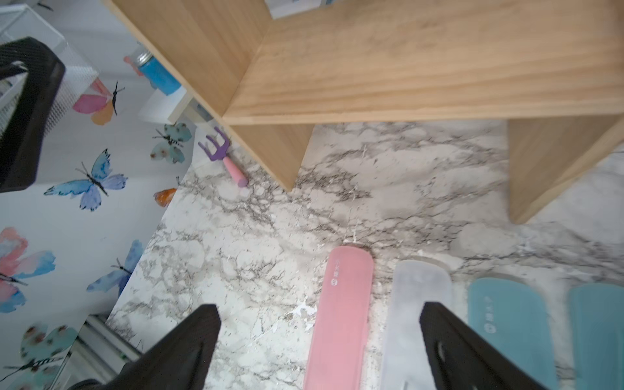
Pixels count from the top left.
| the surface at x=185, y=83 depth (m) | 0.254 |
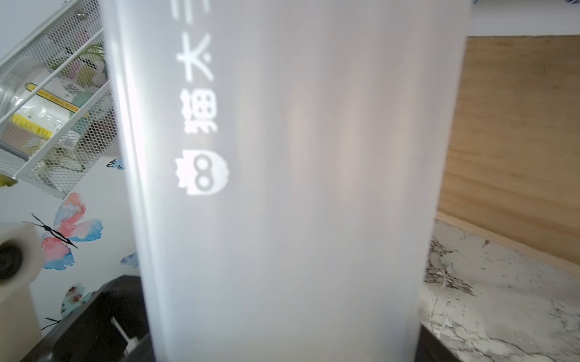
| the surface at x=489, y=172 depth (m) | 0.197 |
